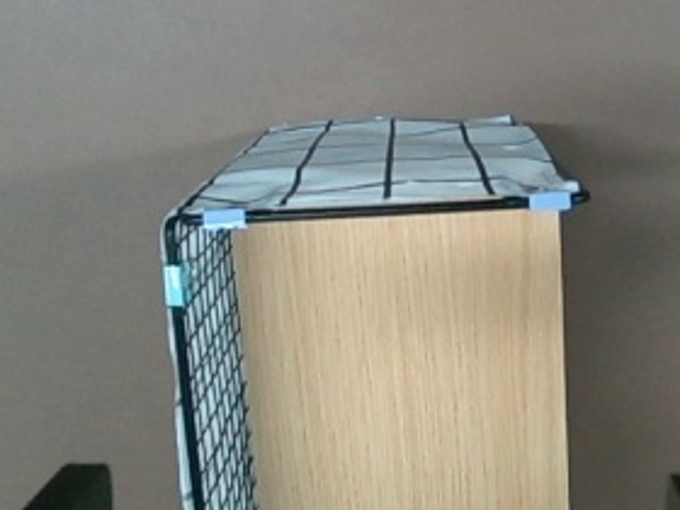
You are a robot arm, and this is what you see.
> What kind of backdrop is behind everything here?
It is a plain, greyish-brown surface.
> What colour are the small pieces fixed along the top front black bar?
Light blue
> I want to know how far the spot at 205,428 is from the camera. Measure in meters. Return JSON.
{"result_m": 0.374}
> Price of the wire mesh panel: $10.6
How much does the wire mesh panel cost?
The wire mesh panel costs $10.6.
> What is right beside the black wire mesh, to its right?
A flat panel with a wood-grain look is to the right of the mesh.
